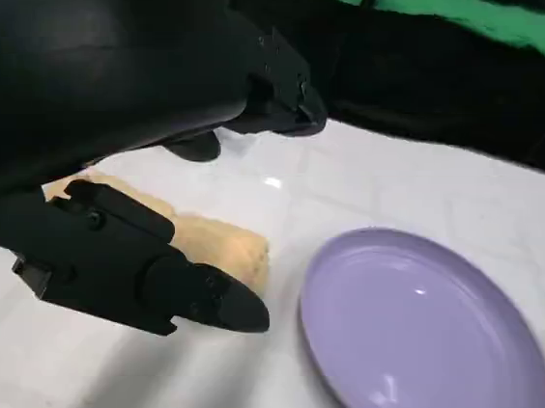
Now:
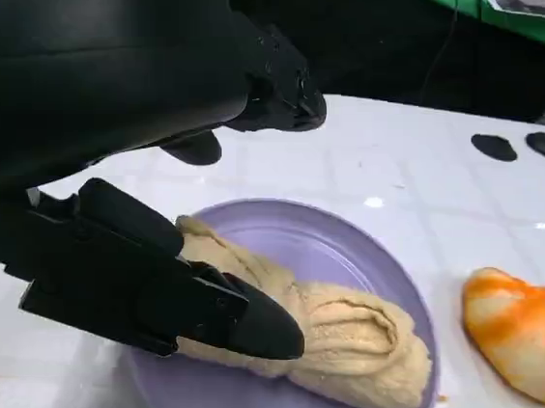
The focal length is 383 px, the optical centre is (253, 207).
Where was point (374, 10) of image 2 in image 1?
[501, 71]
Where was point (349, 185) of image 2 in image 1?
[468, 233]
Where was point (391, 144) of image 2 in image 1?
[509, 203]
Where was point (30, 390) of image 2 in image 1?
[222, 341]
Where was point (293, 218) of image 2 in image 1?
[424, 253]
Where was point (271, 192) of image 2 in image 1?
[400, 226]
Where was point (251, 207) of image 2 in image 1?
[390, 237]
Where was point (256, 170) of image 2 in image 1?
[387, 204]
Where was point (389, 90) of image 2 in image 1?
[499, 147]
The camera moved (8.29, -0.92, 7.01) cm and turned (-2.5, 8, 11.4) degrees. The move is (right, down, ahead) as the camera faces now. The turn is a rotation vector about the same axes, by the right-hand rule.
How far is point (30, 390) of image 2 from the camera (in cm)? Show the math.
In image 1: (222, 341)
Lens distortion: small
Corrected for the turn = (222, 341) rotated by (2.5, -8, -11.4) degrees = (194, 333)
Parallax in x = 194 − 30 = 164 px
Pixels from centre = 194 − 253 = -59 px
Depth = (focal length × move right − pixels from centre × move ahead) / parallax = (383 × 8.29 − (-59) × 7.01) / 164 = (3175.07 − (-413.59)) / 164 = 3588.66 / 164 = 21.9 cm
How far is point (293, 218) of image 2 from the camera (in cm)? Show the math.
In image 1: (424, 253)
Lens distortion: small
Corrected for the turn = (424, 253) rotated by (2.5, -8, -11.4) degrees = (367, 207)
Parallax in x = 367 − 293 = 74 px
Pixels from centre = 367 − 253 = 114 px
Depth = (focal length × move right − pixels from centre × move ahead) / parallax = (383 × 8.29 − 114 × 7.01) / 74 = (3175.07 − 799.14) / 74 = 2375.93 / 74 = 32.1 cm
